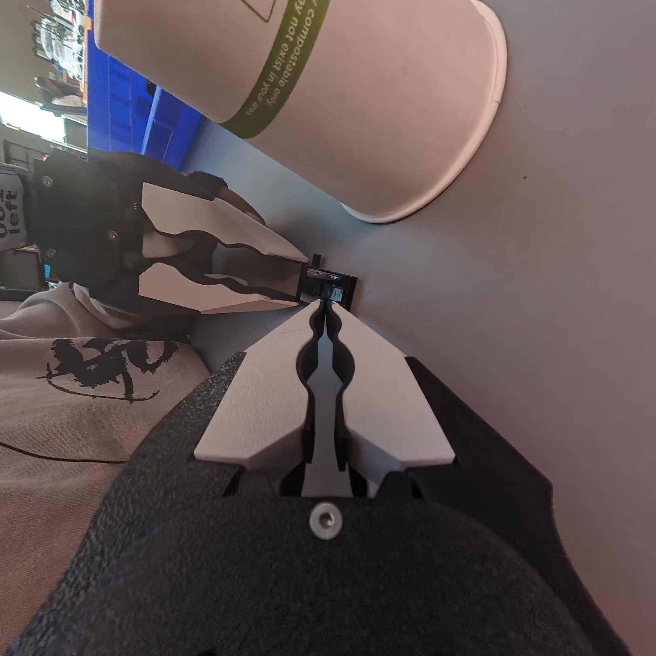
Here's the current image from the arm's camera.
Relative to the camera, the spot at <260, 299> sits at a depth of 17.3 centimeters.
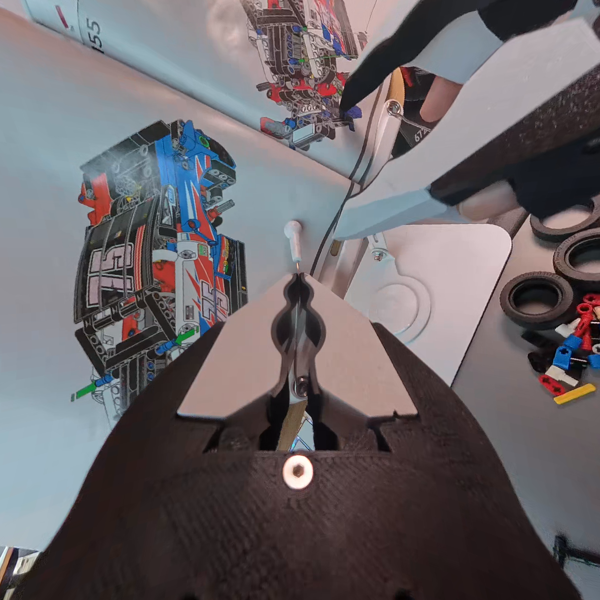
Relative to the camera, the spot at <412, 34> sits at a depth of 10.7 centimeters.
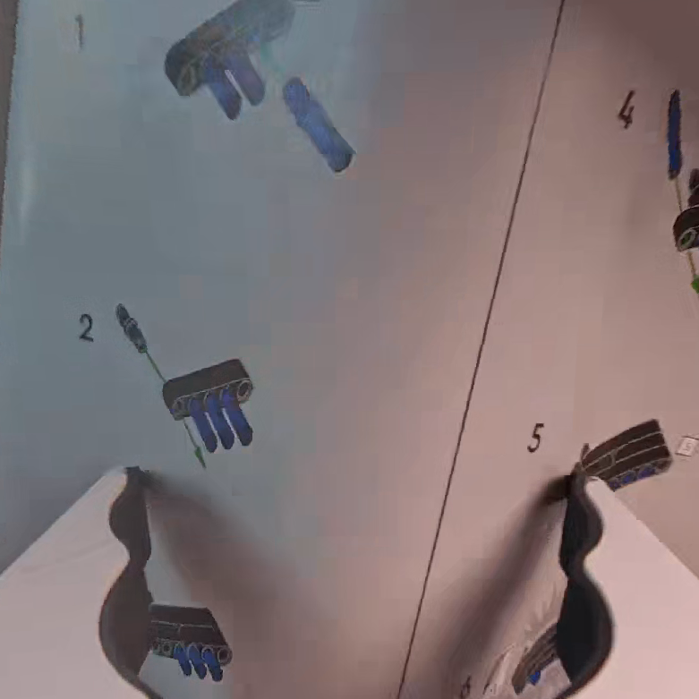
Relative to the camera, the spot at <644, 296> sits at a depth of 13.6 centimeters.
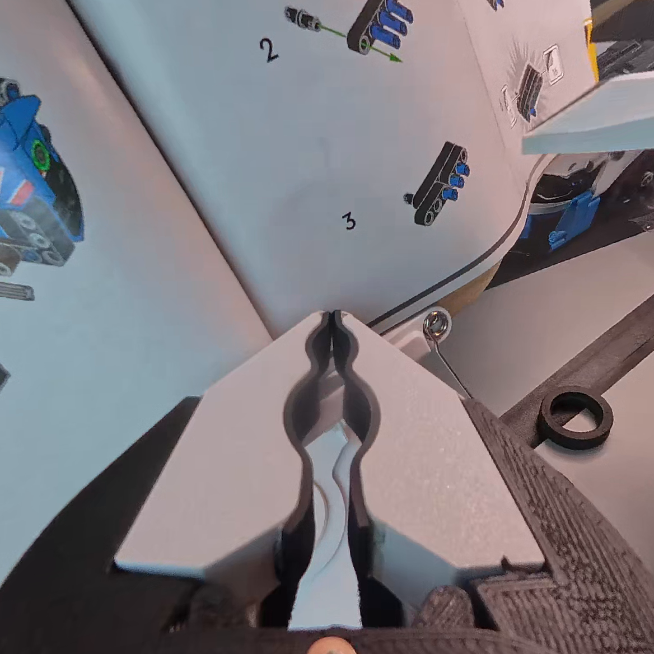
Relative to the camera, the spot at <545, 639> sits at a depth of 5.3 centimeters.
